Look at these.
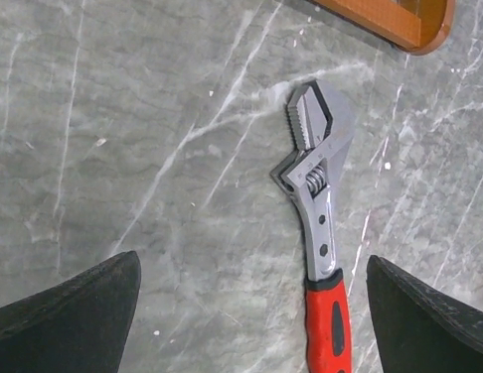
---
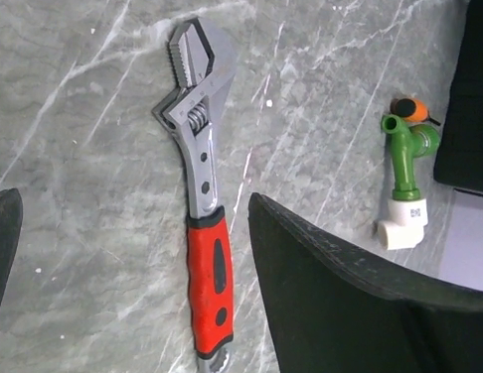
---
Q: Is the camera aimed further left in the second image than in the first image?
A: No
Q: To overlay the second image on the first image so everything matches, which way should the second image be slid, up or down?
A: Down
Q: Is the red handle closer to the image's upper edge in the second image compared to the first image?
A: Yes
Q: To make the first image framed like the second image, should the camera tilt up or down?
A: Down
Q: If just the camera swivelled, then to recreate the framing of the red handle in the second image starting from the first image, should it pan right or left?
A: Right
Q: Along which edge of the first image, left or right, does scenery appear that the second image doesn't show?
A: Left
